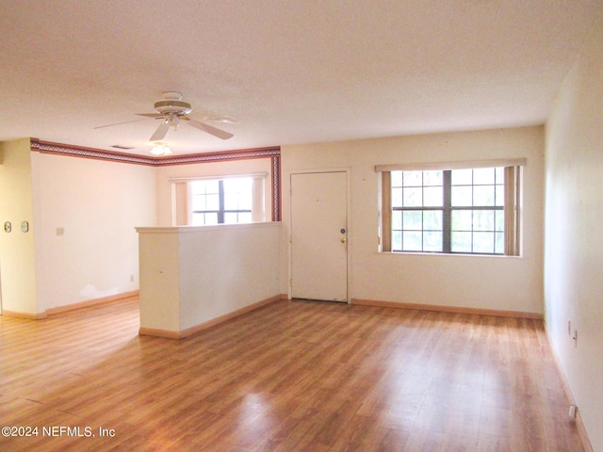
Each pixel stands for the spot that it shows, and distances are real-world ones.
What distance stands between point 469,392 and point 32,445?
9.37ft

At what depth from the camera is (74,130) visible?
4.92 metres

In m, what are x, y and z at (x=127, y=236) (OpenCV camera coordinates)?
(-2.87, 0.18, 6.78)

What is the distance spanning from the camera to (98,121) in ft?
14.8

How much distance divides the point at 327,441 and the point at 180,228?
2.75 meters

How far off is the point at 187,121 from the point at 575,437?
3.59 meters

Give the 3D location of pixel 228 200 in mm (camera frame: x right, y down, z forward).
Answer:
(-1242, -441, 6973)

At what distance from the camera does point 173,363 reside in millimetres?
3668

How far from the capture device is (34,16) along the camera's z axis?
82.3 inches

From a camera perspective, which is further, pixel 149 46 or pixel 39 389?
pixel 39 389

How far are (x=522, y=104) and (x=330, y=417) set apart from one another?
335 centimetres

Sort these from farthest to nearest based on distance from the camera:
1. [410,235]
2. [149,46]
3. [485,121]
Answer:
[410,235], [485,121], [149,46]

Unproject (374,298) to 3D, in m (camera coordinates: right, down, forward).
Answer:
(1.03, 1.03, 5.77)

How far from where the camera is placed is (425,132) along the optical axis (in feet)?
17.3

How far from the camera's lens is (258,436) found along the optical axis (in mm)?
2441

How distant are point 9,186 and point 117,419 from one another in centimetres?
430

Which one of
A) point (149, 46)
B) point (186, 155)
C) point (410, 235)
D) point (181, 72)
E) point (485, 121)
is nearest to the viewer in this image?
point (149, 46)

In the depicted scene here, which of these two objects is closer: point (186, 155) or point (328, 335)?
point (328, 335)

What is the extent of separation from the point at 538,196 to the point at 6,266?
22.8 feet

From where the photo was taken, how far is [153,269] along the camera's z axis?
448 centimetres

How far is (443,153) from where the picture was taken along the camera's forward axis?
5332 millimetres

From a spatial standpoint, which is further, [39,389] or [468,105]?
[468,105]

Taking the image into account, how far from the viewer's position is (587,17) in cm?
216
